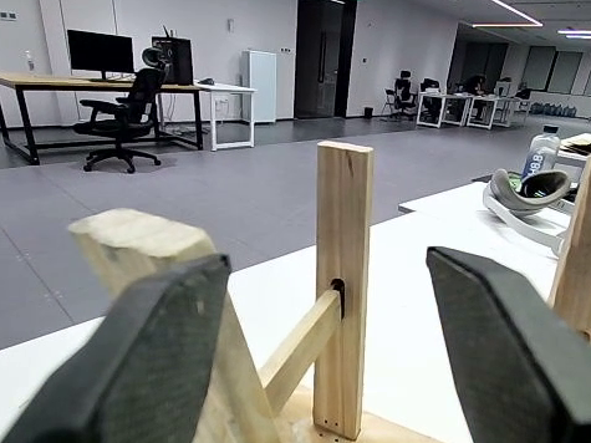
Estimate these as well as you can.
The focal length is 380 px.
**Question:** what is distance of the point at (261, 393) to the camera
Answer in centimetres. A rough figure will do.
**Answer:** about 13 centimeters

**Question:** Tell me how much more distant the point at (502, 186) is than the point at (200, 365). Answer in centimetres. A rough figure will do.
**Answer:** about 73 centimeters

**Question:** Please compute the straight-line distance between the point at (200, 365) and the point at (453, 234). Answer in centimetres. A rough figure will do.
**Answer:** about 75 centimeters

